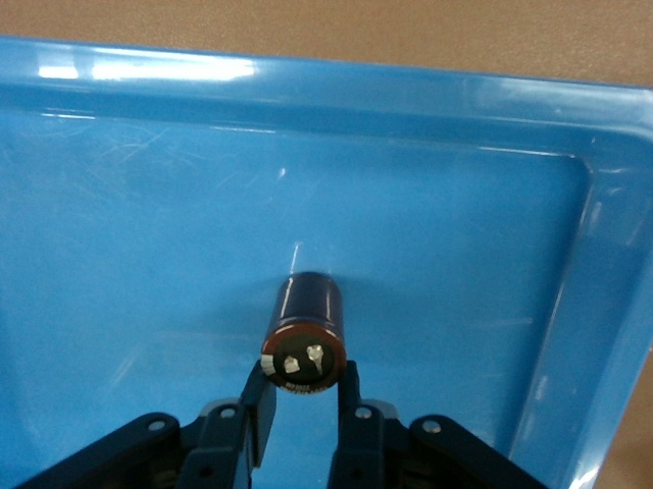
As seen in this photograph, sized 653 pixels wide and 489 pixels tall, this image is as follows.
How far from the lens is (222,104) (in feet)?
0.425

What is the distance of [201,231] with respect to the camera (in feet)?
0.552

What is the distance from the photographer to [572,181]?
163 mm

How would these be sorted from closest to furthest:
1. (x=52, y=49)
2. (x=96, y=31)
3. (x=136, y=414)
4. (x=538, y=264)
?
(x=52, y=49) < (x=96, y=31) < (x=538, y=264) < (x=136, y=414)

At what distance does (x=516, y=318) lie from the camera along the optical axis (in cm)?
18.5

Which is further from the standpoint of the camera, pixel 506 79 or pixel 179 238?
pixel 179 238

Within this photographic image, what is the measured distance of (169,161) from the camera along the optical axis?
158 mm

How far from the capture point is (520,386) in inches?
7.82

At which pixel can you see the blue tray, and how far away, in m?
(572,307), 0.176 m

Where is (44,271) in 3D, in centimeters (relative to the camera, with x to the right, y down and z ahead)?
(-12.7, 1.0, 17.4)

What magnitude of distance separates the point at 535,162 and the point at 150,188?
158mm

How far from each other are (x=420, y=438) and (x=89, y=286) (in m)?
0.154

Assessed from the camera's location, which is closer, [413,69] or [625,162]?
[413,69]

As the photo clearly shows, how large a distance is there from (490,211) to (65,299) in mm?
192

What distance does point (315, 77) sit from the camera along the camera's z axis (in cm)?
12.1

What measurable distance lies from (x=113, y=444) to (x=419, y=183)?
0.446 feet

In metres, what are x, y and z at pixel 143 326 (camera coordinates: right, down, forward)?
(-0.087, 0.036, 0.184)

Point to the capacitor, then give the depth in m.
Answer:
(305, 325), 0.134 m

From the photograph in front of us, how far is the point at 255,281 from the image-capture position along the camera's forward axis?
176mm
